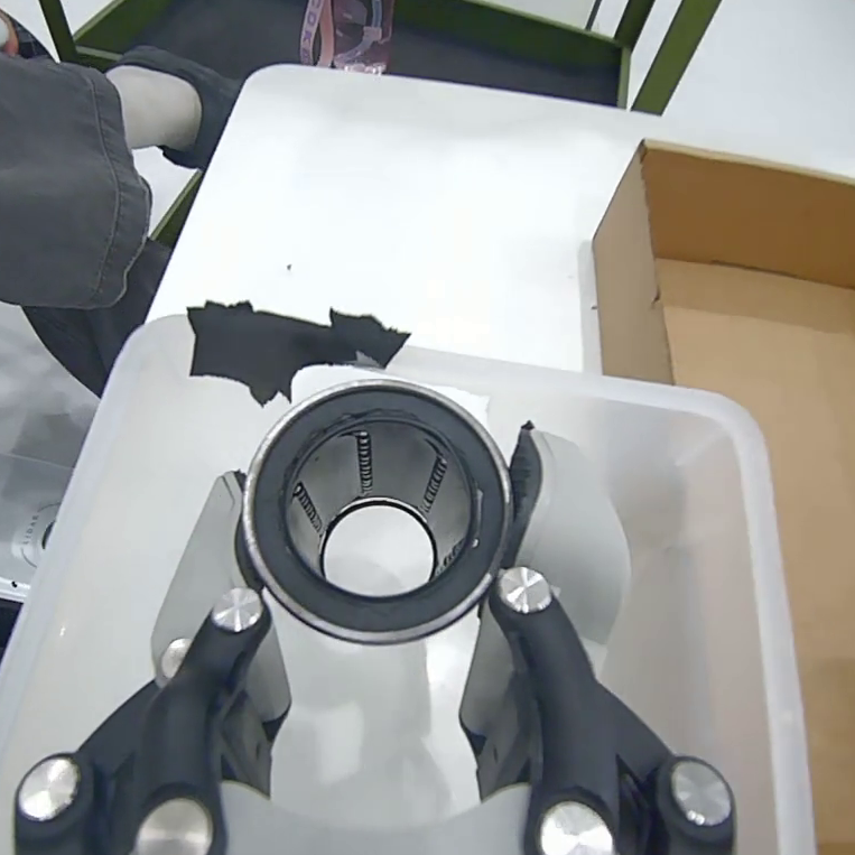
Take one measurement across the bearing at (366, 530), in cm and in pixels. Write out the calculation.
Actual size ≈ 5.3 cm
Endpoints: (313, 629), (440, 394)
Size in the image = sqrt((440 - 313)^2 + (629 - 394)^2) = 267 px
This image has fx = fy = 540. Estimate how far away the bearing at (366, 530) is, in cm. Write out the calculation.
Distance from the camera = focal length * actual size / size in the image = 540 * 5.3 / 267 = 10.7 cm
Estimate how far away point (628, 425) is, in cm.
17.7
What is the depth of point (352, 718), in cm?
21.1
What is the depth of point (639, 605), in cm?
20.4
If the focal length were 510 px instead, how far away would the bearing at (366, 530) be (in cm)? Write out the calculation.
Distance from the camera = focal length * actual size / size in the image = 510 * 5.3 / 267 = 10.1 cm
